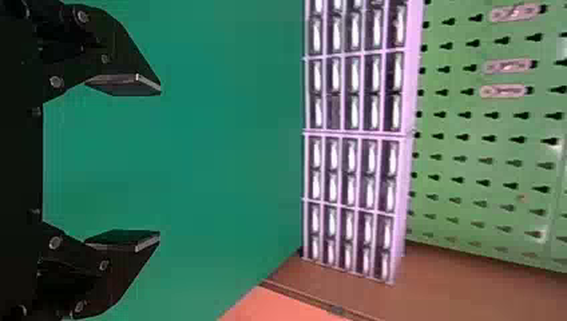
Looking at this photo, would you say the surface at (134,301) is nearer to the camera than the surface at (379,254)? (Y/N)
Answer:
Y
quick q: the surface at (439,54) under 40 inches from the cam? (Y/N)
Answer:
Y
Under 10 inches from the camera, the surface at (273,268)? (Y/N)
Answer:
N
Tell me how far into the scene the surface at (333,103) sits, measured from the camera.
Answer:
25.0 inches
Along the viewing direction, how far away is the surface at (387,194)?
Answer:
23.9 inches
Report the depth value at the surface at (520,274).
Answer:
25.4 inches
